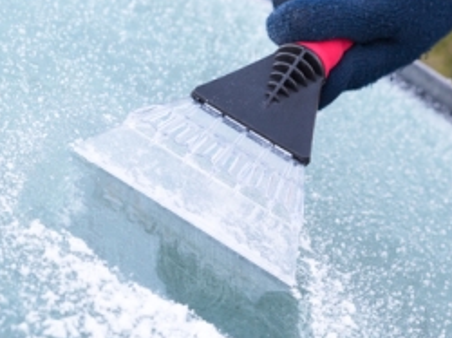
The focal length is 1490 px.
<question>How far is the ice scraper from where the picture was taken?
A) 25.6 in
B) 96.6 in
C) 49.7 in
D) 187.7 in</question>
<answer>A)</answer>
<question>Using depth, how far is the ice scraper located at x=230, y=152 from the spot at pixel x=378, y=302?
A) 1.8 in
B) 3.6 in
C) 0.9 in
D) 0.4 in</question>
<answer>B)</answer>
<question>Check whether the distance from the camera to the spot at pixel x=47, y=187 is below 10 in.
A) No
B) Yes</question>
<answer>A)</answer>
